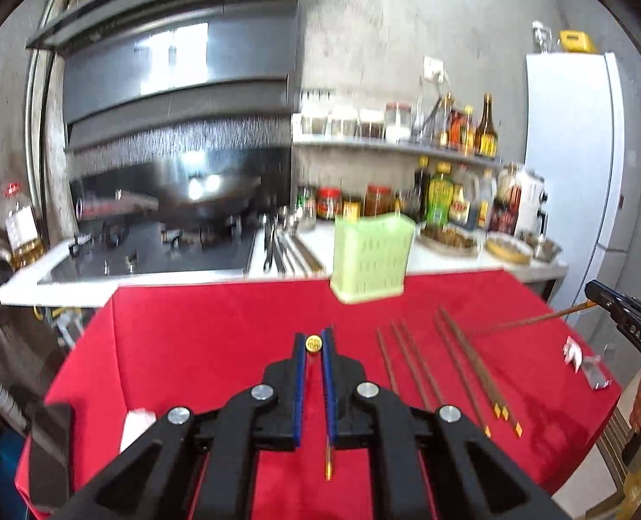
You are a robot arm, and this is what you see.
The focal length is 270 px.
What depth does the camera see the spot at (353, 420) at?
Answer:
6.3 centimetres
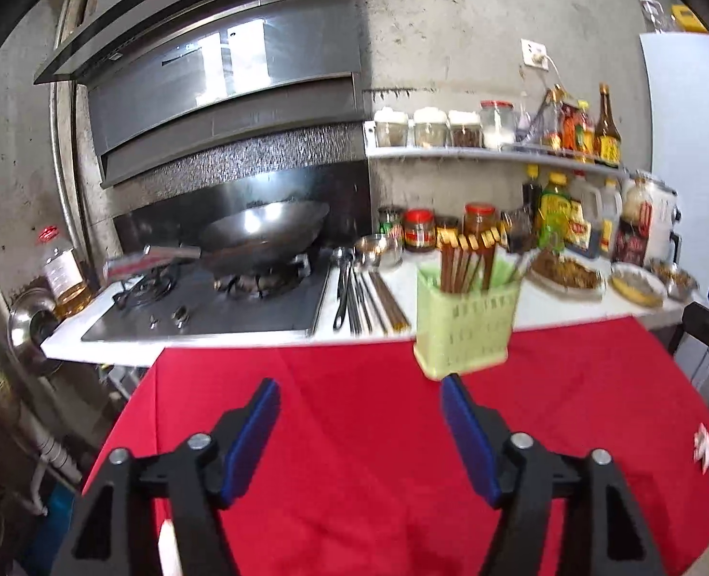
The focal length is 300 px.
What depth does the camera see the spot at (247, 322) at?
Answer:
57.7 centimetres
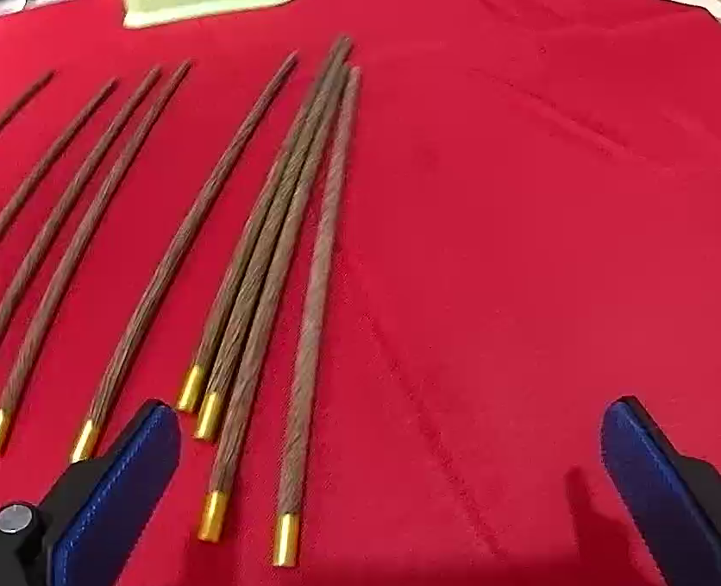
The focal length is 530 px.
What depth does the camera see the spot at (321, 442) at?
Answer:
16.9 centimetres
